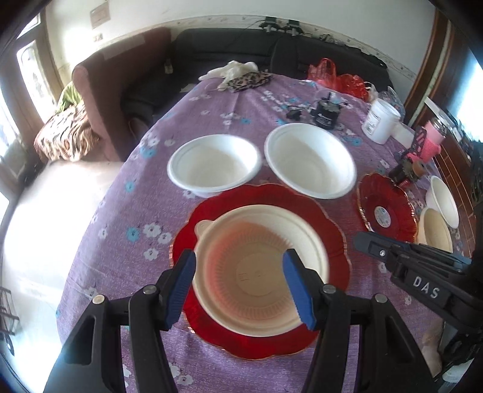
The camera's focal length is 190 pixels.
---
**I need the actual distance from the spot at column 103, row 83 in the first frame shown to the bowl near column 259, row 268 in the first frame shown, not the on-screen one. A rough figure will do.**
1303 mm

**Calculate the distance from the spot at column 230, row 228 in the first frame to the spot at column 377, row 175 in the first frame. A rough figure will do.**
297 mm

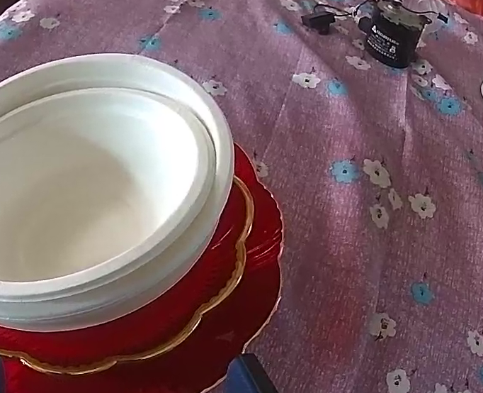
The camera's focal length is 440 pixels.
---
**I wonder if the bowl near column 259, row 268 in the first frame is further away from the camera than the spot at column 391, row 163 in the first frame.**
no

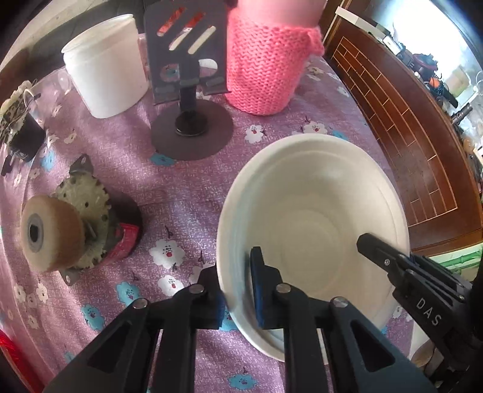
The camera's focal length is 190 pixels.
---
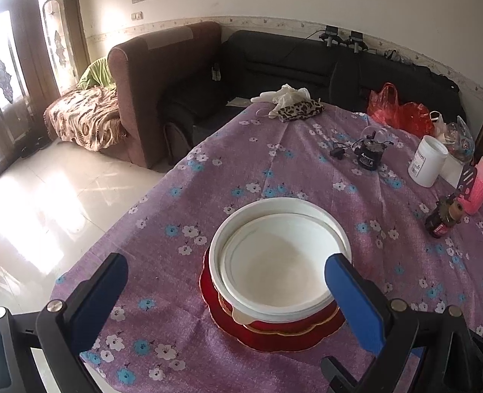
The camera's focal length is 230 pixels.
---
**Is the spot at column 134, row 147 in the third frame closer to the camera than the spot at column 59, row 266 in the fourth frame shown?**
yes

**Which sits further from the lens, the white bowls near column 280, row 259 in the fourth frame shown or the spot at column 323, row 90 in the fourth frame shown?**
the spot at column 323, row 90 in the fourth frame shown

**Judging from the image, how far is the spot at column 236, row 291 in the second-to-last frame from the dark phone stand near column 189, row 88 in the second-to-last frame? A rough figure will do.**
140 mm

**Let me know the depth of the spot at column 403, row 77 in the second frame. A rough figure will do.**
434 mm

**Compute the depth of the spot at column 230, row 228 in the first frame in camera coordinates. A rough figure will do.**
211 mm

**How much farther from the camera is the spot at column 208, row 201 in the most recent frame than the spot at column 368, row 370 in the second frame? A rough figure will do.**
164 mm

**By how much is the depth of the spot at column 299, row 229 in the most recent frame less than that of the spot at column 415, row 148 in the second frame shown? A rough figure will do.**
89 mm

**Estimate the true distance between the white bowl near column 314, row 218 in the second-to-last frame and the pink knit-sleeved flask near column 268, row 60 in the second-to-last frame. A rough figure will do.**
135 mm

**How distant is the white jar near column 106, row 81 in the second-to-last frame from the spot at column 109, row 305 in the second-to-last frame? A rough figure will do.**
202 mm

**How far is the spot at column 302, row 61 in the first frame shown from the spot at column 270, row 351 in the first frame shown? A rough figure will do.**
1498 mm

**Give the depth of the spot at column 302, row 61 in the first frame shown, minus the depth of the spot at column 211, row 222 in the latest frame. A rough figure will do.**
603 mm

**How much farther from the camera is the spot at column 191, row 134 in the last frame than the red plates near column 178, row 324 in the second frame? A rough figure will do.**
1215 mm

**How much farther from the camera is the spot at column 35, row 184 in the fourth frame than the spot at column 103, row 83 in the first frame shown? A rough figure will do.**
767 mm

